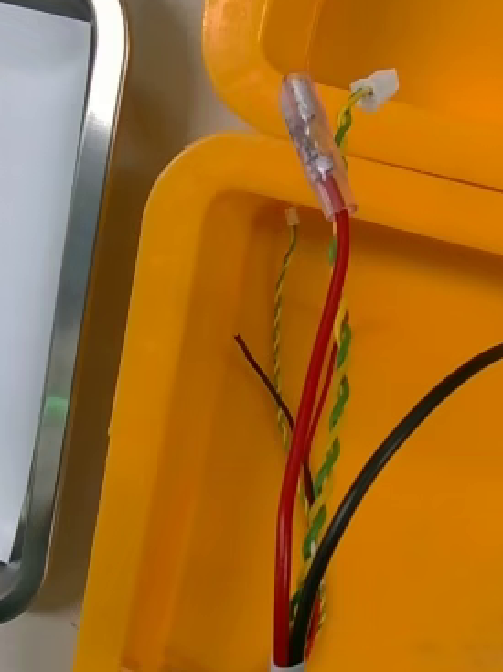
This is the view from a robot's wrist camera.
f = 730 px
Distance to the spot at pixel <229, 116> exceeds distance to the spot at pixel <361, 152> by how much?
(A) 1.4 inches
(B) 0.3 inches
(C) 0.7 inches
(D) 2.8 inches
D
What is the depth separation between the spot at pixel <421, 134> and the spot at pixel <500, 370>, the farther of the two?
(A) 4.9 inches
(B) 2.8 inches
B
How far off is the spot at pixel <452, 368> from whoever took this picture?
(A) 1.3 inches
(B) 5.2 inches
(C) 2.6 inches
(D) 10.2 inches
D
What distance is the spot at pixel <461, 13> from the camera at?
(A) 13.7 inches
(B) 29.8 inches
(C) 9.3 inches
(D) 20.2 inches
C
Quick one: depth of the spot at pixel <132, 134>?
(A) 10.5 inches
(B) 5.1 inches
A
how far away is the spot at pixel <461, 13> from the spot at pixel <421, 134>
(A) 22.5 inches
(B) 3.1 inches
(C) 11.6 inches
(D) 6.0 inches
B
